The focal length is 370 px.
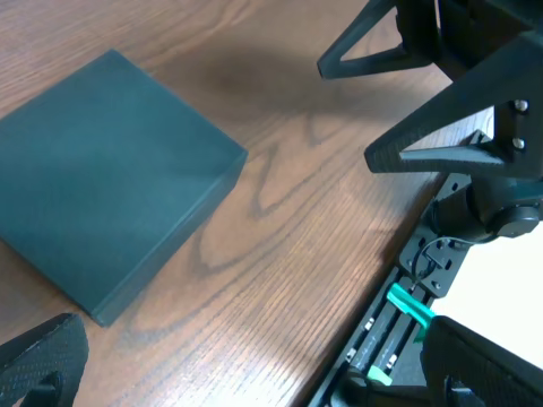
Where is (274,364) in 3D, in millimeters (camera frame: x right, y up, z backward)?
(2, -163, -372)

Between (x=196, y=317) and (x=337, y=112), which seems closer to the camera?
(x=196, y=317)

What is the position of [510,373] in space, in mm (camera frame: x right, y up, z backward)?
(42, -30, -66)

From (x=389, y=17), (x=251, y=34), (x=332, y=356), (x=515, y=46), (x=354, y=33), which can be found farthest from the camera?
(x=389, y=17)

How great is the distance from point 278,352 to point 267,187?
0.19 meters

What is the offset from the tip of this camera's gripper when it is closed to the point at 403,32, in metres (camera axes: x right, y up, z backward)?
(0.090, 0.144, -0.144)

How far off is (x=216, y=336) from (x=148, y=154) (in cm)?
19.1

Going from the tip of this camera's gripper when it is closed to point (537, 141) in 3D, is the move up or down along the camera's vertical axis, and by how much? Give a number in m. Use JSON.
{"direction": "up", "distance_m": 0.060}

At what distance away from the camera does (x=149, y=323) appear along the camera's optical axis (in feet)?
1.15

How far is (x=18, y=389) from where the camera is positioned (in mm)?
68

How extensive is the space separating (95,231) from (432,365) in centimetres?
27.1

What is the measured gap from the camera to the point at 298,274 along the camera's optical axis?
0.42 meters

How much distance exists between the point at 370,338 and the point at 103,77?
15.06 inches

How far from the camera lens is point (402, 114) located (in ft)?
1.91

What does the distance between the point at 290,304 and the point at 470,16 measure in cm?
30.5

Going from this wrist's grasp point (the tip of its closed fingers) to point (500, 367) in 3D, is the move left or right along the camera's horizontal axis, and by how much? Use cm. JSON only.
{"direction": "right", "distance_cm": 4.8}

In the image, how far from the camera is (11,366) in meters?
0.07

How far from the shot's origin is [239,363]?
0.36 metres

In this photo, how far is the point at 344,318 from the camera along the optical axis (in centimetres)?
41.5

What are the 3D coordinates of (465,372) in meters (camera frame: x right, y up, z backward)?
(0.040, -0.035, -0.078)

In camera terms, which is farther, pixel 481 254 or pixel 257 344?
pixel 481 254

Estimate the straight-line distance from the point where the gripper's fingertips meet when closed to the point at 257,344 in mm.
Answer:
301

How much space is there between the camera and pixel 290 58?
0.56m

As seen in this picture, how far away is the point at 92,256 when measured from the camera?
0.28m

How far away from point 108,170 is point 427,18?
10.55 inches

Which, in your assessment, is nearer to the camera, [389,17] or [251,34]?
[251,34]

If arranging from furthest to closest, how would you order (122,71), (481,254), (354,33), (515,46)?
1. (481,254)
2. (122,71)
3. (354,33)
4. (515,46)
